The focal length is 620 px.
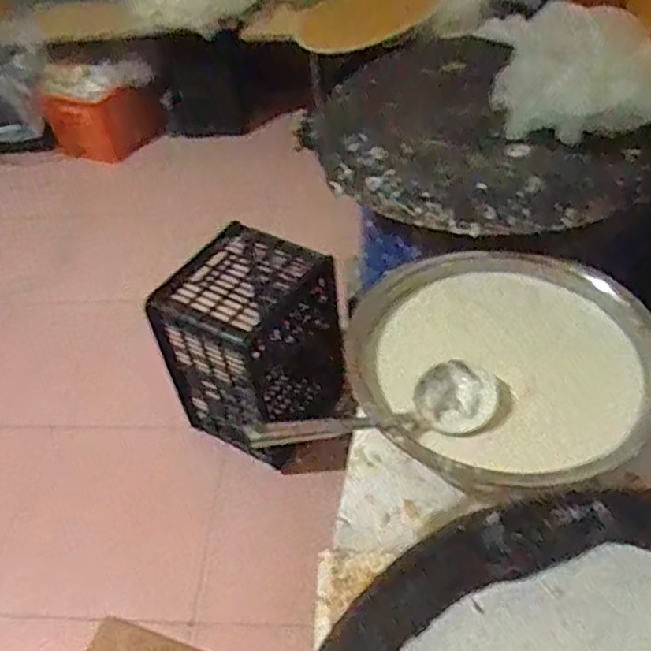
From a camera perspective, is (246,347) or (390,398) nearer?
(390,398)

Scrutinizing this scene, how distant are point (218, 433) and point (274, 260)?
545 millimetres

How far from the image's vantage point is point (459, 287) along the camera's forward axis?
0.936 metres

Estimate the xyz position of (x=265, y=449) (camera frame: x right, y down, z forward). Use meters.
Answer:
(-0.158, 0.329, 1.640)

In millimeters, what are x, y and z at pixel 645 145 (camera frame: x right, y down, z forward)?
(480, -271, 930)

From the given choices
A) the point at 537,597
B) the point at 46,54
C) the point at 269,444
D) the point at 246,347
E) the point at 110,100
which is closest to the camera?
the point at 537,597

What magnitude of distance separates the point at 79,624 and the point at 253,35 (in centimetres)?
188.0

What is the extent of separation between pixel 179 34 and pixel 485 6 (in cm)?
114.6

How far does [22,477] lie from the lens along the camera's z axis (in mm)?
1744

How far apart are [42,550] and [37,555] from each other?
1.6cm

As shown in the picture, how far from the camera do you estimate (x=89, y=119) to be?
2619 mm

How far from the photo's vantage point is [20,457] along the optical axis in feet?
5.743

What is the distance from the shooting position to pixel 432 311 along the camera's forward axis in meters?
0.924

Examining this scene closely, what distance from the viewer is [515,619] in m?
0.455

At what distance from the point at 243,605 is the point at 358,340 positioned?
30.54 inches

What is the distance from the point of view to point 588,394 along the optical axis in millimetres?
824

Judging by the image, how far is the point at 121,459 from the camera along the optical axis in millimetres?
1806

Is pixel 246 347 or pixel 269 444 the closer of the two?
pixel 246 347

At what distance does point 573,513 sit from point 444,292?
0.471 m

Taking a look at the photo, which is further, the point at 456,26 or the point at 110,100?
the point at 110,100

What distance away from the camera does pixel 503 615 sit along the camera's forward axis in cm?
45.8

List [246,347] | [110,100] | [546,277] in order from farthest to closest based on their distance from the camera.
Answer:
1. [110,100]
2. [246,347]
3. [546,277]

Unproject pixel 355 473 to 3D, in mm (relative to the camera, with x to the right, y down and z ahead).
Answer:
(43, 216, 903)
